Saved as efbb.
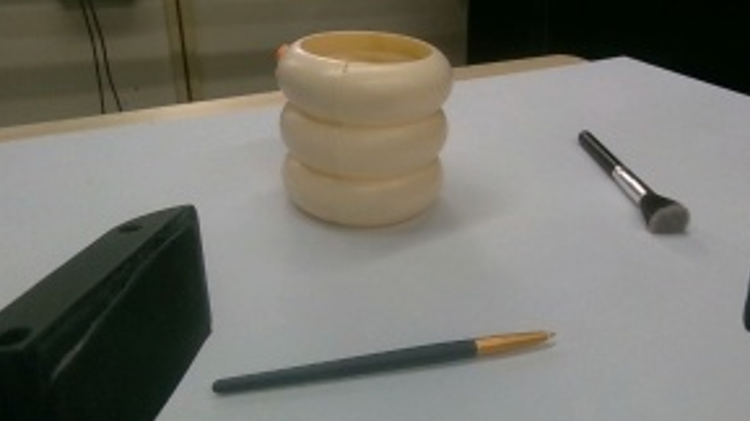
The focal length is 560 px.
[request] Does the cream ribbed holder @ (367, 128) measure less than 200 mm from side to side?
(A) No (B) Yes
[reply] B
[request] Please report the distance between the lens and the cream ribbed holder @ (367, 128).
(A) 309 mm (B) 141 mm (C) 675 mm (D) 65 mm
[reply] A
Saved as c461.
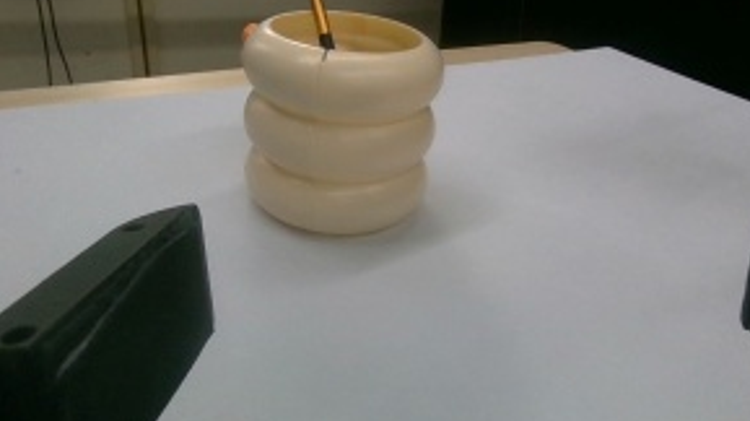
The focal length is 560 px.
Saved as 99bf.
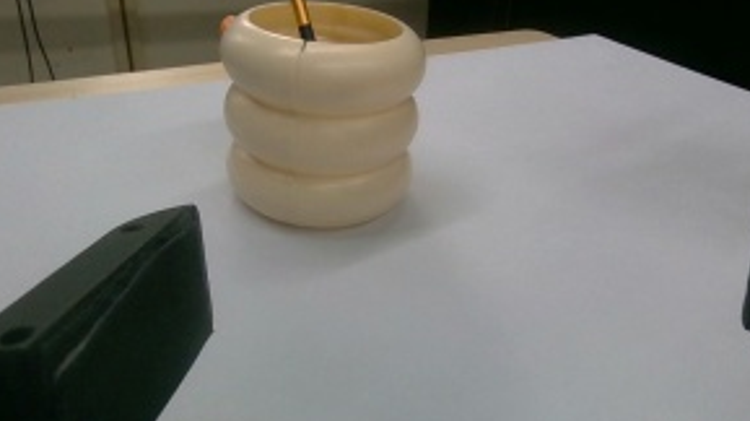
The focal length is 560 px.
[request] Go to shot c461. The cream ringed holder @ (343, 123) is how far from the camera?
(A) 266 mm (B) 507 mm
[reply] A
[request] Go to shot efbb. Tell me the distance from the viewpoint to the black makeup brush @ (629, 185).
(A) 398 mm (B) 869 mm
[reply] A
